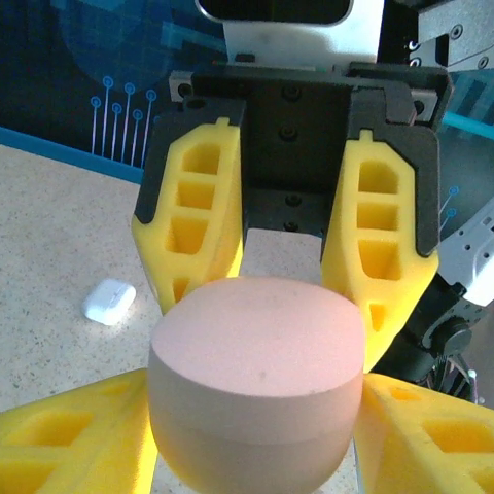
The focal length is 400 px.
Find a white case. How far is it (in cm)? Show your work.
Position in the image: (109, 301)
Opposite edges: (97, 321), (120, 280)
Size in pixels = sqrt((120 - 97)^2 + (321 - 280)^2) = 47 px
Physical size: about 5.2 cm
Depth = focal length * physical size / size in pixels = 400 * 5.2 / 47 = 44.3 cm
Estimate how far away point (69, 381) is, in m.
0.368
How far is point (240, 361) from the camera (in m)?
0.066
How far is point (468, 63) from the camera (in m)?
0.190
